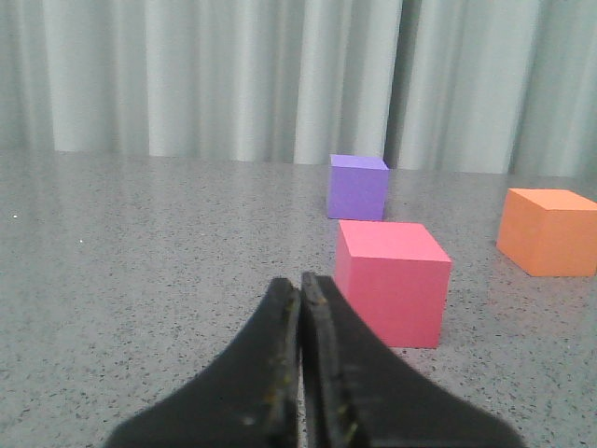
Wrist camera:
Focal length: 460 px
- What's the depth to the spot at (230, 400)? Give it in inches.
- 2.5 inches
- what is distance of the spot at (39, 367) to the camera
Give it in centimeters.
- 24.9 centimeters
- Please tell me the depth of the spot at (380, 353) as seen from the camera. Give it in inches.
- 3.2 inches
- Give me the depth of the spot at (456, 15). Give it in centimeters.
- 70.8 centimeters
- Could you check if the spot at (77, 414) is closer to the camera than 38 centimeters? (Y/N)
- Y
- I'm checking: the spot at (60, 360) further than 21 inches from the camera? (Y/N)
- N
